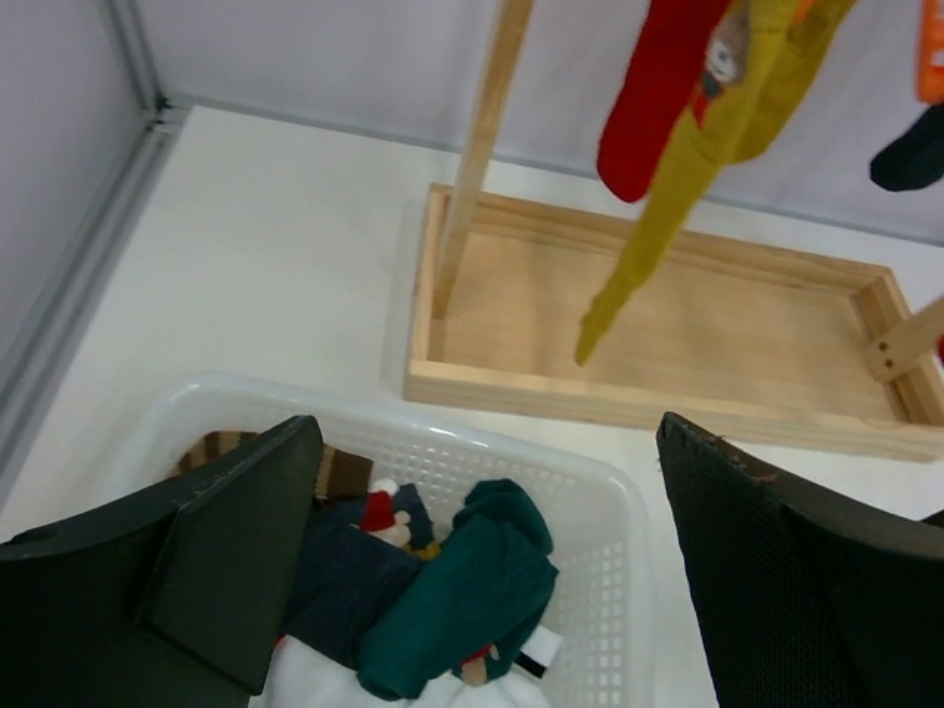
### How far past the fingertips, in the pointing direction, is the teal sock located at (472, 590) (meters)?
Around 0.045 meters to go.

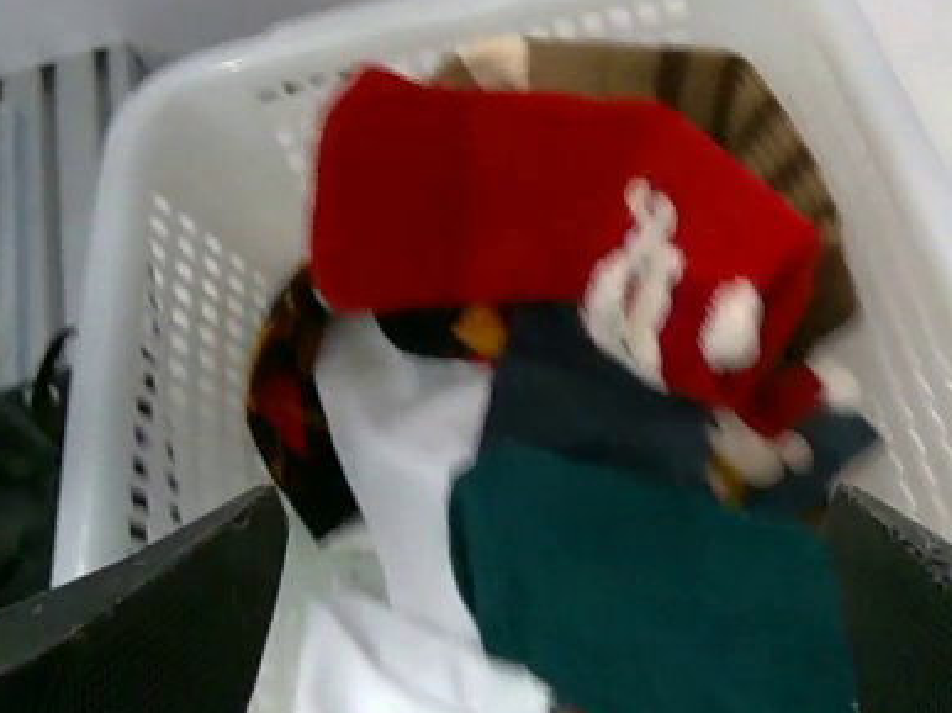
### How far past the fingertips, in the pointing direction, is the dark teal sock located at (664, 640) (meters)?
Around 0.035 meters to go.

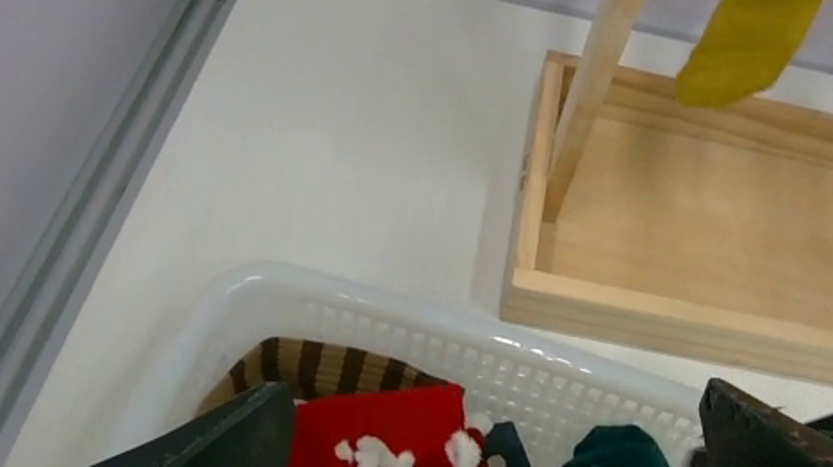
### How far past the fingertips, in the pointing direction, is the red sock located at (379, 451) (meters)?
Around 0.091 meters to go.

